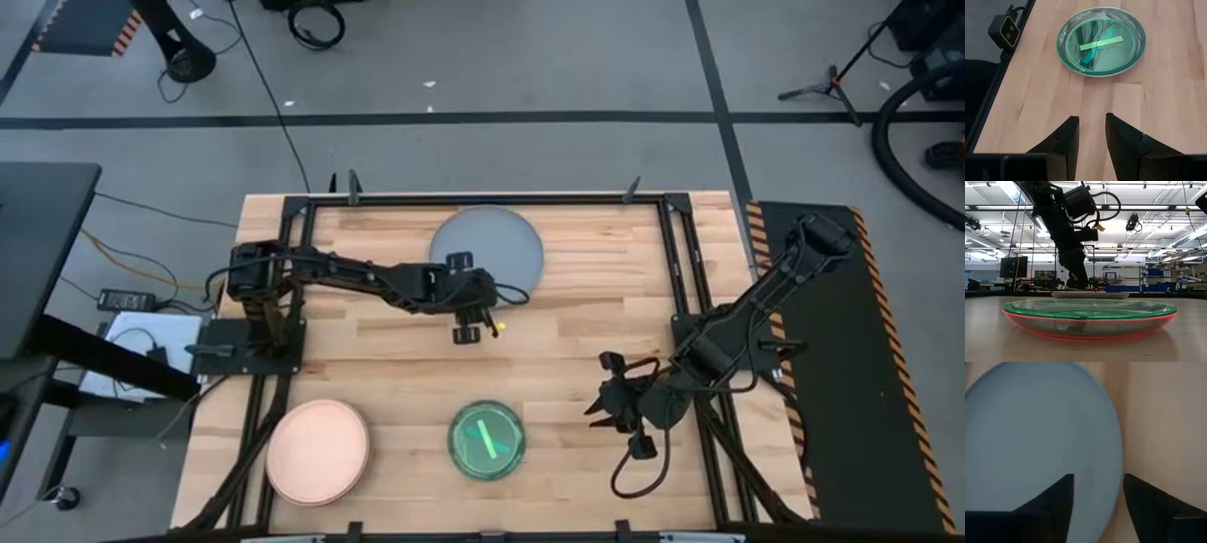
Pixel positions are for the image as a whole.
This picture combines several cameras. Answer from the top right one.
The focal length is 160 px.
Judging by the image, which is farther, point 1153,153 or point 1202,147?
point 1202,147

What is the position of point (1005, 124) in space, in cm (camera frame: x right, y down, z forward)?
(-12.4, 5.2, 24.6)

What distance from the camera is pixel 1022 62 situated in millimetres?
294

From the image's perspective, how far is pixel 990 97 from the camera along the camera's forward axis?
26.7 cm

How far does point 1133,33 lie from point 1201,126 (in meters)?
0.180

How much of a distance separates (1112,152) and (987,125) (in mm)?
230

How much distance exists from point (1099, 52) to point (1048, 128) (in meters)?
0.153

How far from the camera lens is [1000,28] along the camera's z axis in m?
0.280

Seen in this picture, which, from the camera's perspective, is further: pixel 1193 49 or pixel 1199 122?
pixel 1193 49

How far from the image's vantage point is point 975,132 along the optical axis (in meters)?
0.243

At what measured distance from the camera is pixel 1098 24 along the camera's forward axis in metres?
0.313

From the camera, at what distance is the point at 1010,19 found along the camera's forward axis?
0.301m

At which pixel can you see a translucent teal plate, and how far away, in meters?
[1101, 41], 0.297 meters

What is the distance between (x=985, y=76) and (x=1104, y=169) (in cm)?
25.6

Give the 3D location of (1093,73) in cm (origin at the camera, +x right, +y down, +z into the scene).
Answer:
(1.1, -2.7, 26.2)

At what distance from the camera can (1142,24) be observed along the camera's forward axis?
31.2 centimetres

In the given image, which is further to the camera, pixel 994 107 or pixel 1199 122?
pixel 994 107

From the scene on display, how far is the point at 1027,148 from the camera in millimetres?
228
